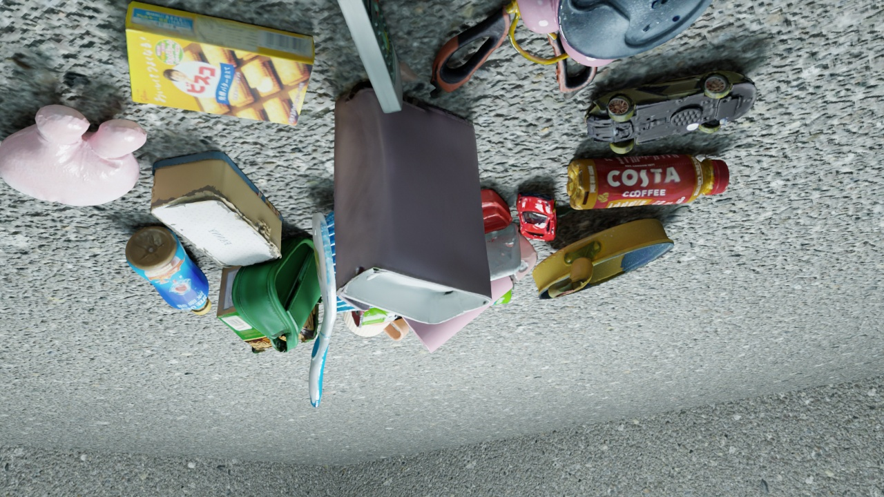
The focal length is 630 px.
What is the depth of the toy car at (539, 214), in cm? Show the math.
Opposite edges: (537, 194), (537, 240)
Real size across the view: about 5.8 cm
Size in pixels = 240 - 194 = 46 px
Distance = focal length * real size / size in pixels = 630 * 5.8 / 46 = 79.4 cm
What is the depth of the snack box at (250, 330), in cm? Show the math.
Opposite edges: (218, 294), (316, 335)
Real size across the view: about 15.1 cm
Size in pixels = sqrt((316 - 218)^2 + (335 - 294)^2) = 106 px
Distance = focal length * real size / size in pixels = 630 * 15.1 / 106 = 89.7 cm
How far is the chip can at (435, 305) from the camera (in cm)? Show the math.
Opposite edges: (339, 292), (510, 287)
Real size across the view: about 25.0 cm
Size in pixels = sqrt((510 - 339)^2 + (292 - 287)^2) = 171 px
Distance = focal length * real size / size in pixels = 630 * 25.0 / 171 = 92.1 cm
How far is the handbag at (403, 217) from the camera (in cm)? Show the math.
Opposite edges: (415, 100), (421, 321)
Real size across the view: about 20.7 cm
Size in pixels = sqrt((421 - 415)^2 + (321 - 100)^2) = 221 px
Distance = focal length * real size / size in pixels = 630 * 20.7 / 221 = 59.0 cm
